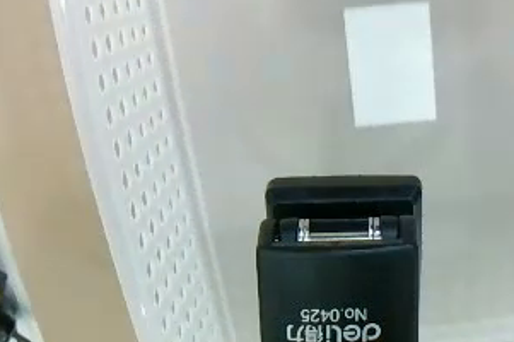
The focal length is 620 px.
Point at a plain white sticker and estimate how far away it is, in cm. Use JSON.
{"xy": [388, 36], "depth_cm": 24.7}
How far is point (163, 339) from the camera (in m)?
0.236
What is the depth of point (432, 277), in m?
0.297
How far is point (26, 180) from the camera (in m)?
0.275
